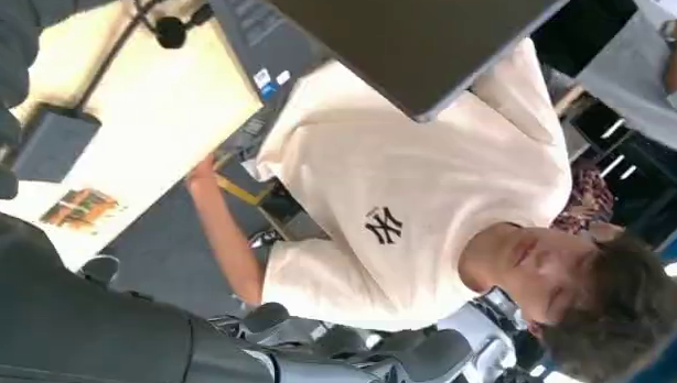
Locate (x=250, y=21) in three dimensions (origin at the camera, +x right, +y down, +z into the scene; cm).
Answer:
(-8.0, -15.5, 44.3)

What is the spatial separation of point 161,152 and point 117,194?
0.217 feet

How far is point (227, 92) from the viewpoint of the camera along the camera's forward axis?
518 millimetres

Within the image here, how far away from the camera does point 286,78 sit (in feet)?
1.808

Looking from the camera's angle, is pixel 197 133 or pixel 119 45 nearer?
pixel 119 45

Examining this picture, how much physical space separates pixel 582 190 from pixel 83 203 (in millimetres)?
3006

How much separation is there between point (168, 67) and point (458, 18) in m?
0.290

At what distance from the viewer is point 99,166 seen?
18.27 inches

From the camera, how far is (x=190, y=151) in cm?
54.8

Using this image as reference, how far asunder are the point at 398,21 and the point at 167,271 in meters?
2.612

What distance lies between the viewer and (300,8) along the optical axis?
26.4cm

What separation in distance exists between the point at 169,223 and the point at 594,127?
8.991 ft

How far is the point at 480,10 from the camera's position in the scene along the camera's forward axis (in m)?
0.233

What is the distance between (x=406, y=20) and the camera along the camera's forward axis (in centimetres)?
24.2

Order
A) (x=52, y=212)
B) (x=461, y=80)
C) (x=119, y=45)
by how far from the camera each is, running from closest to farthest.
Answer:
(x=461, y=80), (x=119, y=45), (x=52, y=212)

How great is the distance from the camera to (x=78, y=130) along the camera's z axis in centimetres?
39.1

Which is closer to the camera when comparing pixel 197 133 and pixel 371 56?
pixel 371 56

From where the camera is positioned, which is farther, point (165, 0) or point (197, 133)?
point (197, 133)

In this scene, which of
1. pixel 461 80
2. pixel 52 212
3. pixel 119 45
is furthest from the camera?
pixel 52 212

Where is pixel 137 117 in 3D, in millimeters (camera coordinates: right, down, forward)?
(-189, -69, 452)

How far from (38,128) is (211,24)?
16.6cm

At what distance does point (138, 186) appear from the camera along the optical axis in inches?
20.85

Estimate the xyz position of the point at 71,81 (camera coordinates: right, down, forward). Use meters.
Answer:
(-0.207, -0.085, 0.373)
